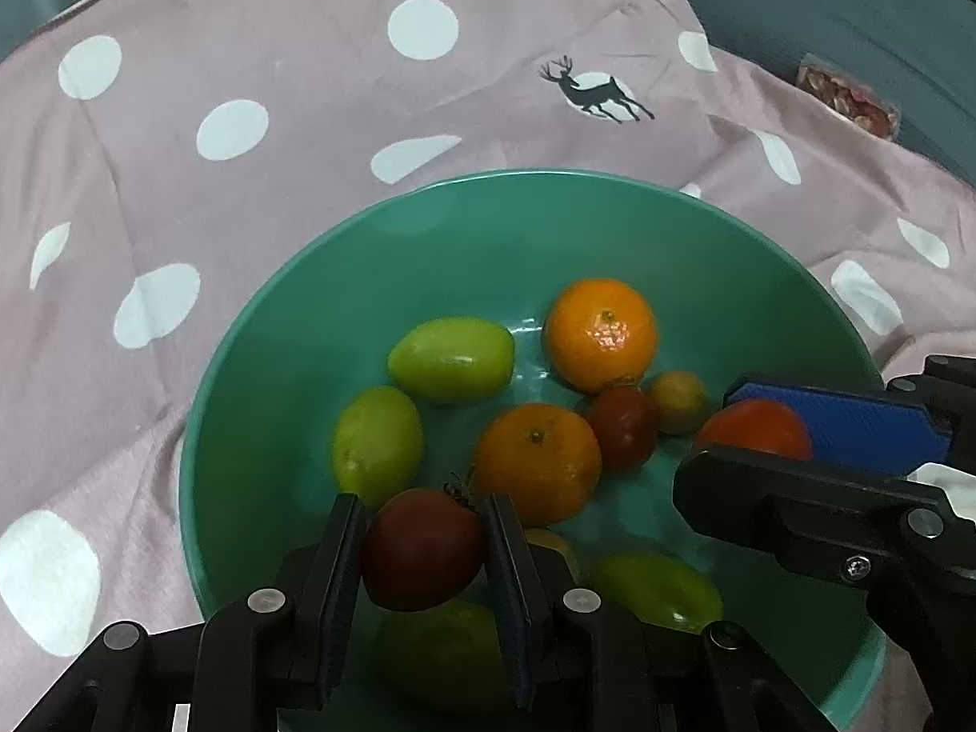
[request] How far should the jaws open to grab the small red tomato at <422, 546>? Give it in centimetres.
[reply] 2.6 centimetres.
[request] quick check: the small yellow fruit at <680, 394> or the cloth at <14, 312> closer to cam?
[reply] The small yellow fruit.
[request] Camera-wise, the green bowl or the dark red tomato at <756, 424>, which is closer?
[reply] The dark red tomato.
